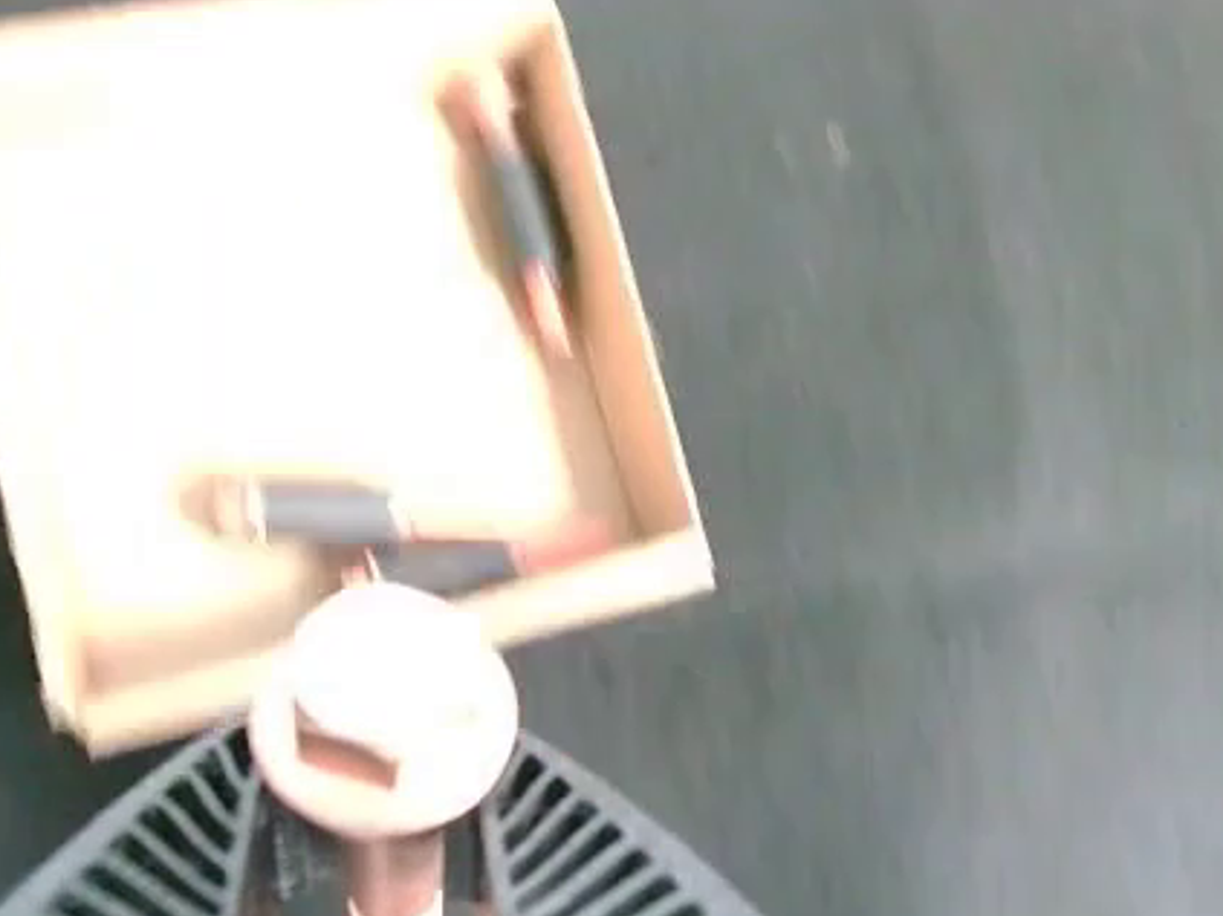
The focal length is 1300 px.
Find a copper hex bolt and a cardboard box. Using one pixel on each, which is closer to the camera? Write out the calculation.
Copper hex bolt: pixel (388, 709), depth ≈ 10.3 cm
Cardboard box: pixel (215, 241), depth ≈ 35.2 cm
Depths: 10.3 < 35.2
Closer to the camera: copper hex bolt
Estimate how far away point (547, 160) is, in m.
0.365
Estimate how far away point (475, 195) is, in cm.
37.0
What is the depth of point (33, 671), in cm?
31.6
